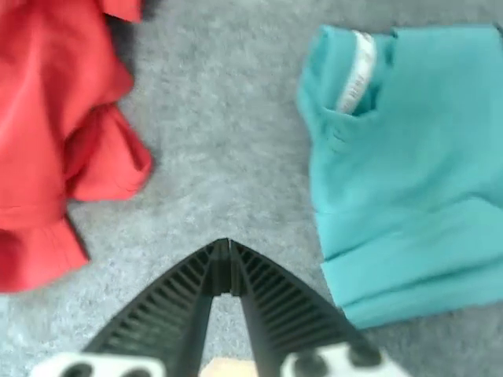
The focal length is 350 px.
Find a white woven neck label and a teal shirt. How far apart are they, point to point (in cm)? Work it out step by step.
White woven neck label: at (365, 55), depth ~ 20.3 cm
Teal shirt: at (405, 169), depth ~ 23.0 cm
Gap across the image ~ 7.2 cm
Depth gap = 23.0 - 20.3 = 2.7 cm
Straight-line distance = sqrt(gap across the image**2 + depth gap**2) = sqrt(7.2**2 + 2.7**2) = 7.7 cm
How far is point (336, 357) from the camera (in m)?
0.075
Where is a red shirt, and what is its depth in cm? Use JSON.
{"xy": [68, 144], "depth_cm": 22.5}
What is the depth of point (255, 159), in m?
0.245
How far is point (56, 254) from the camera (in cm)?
25.5
